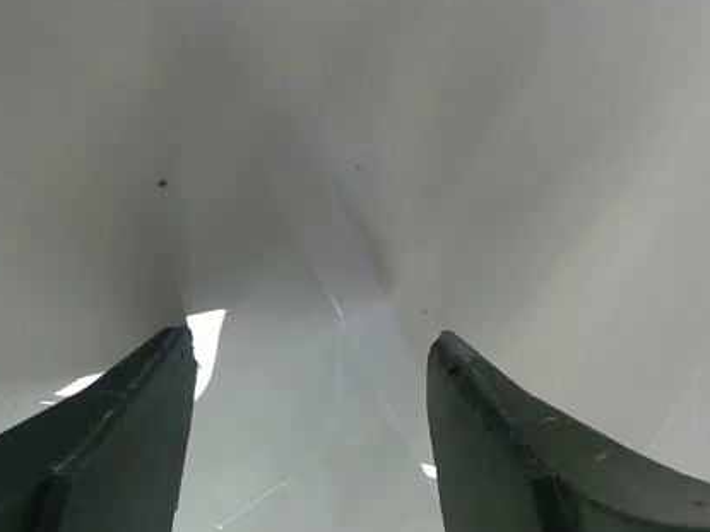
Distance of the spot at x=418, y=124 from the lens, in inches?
5.9
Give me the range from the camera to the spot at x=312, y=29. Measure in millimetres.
134
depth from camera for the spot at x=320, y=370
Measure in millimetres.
165
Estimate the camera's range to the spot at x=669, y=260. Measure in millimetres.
193
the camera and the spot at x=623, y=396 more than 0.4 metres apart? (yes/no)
no
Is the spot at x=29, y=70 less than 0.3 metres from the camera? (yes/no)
yes
